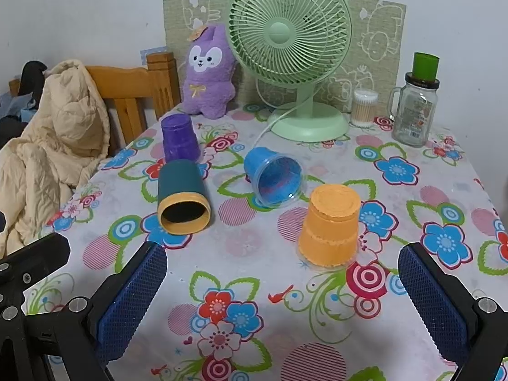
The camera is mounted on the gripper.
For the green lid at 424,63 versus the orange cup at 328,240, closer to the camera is the orange cup.
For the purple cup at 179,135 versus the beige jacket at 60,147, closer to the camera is the purple cup.
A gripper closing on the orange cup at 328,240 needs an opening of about 57 mm.
